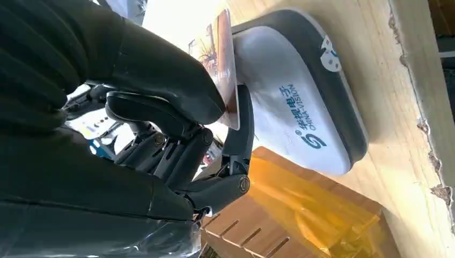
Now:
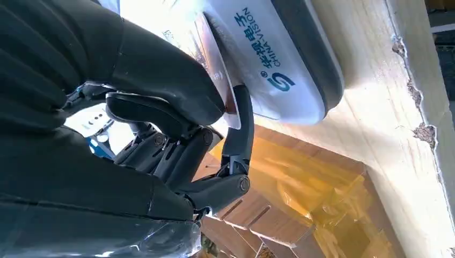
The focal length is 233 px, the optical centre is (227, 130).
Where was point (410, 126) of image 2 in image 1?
[428, 184]
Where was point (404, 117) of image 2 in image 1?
[423, 177]
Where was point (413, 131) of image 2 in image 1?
[431, 189]
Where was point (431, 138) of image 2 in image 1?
[447, 197]
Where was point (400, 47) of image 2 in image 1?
[424, 125]
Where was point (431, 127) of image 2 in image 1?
[448, 188]
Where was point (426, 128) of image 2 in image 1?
[443, 188]
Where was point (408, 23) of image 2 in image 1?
[433, 108]
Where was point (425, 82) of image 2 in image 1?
[444, 153]
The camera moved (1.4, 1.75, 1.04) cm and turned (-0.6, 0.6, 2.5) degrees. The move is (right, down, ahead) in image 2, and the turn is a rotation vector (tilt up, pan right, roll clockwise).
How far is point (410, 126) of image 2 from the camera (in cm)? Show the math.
In image 1: (428, 184)
Lens distortion: small
Corrected for the turn = (428, 184) rotated by (0.6, -0.6, -2.5) degrees = (425, 172)
Parallax in y = 172 - 126 = 46 px
Pixels from centre = 172 - 130 = 42 px
Depth = (focal length * move down - pixels from centre * move ahead) / parallax = (233 * 1.75 - 42 * 1.04) / 46 = (407.75 - 43.68) / 46 = 364.07 / 46 = 7.9 cm
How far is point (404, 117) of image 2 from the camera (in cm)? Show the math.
In image 1: (423, 177)
Lens distortion: small
Corrected for the turn = (423, 177) rotated by (0.6, -0.6, -2.5) degrees = (420, 166)
Parallax in y = 166 - 117 = 49 px
Pixels from centre = 166 - 130 = 36 px
Depth = (focal length * move down - pixels from centre * move ahead) / parallax = (233 * 1.75 - 36 * 1.04) / 49 = (407.75 - 37.44) / 49 = 370.31 / 49 = 7.6 cm
